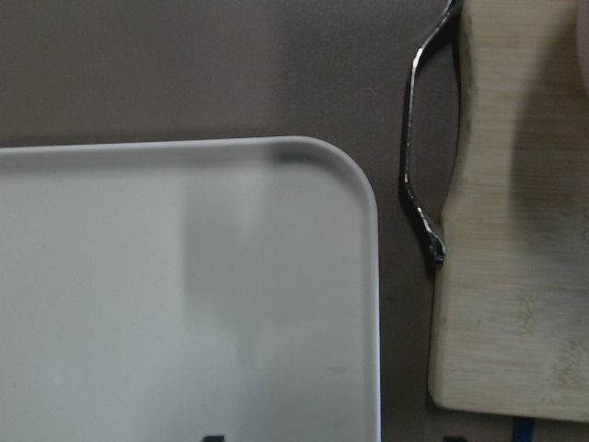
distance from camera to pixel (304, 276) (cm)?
19.2 cm
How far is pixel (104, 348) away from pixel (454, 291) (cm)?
16.2 cm
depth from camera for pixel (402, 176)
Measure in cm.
18.3 cm
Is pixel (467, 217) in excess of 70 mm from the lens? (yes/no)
yes
